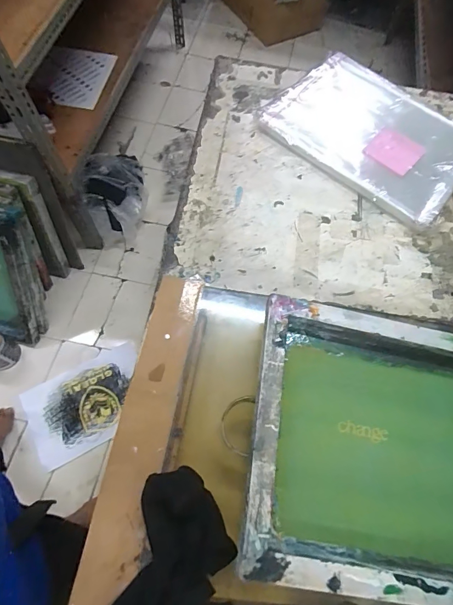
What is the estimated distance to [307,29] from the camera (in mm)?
2022

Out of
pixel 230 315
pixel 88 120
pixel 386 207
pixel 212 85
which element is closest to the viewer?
pixel 230 315

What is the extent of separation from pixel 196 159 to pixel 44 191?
2.264 ft

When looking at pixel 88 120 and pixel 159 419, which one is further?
pixel 88 120

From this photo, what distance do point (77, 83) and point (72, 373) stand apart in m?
1.06

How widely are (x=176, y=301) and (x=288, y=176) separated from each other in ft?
1.19

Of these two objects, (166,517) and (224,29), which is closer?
(166,517)

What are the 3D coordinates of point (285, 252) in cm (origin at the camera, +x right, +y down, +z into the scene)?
(11.6, -9.7, 68.4)

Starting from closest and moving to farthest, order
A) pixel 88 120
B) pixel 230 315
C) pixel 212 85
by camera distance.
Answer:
pixel 230 315, pixel 212 85, pixel 88 120

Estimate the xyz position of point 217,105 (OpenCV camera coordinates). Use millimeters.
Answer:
(-18, -450, 818)

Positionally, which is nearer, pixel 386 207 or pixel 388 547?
pixel 388 547

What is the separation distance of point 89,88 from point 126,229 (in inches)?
20.67

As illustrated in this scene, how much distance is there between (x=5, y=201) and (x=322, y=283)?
979 mm

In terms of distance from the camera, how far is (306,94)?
31.41 inches

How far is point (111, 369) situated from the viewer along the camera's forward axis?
1360 millimetres

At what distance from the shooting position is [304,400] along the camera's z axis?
53.6 cm

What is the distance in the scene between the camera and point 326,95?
0.80m

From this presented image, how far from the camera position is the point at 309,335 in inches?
22.66

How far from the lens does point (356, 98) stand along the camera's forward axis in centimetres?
79.7

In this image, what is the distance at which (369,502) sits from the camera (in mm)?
488

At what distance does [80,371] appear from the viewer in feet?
4.44

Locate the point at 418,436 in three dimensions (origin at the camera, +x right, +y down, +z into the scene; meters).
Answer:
(0.294, 0.205, 0.531)

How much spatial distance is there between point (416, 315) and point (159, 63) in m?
2.02
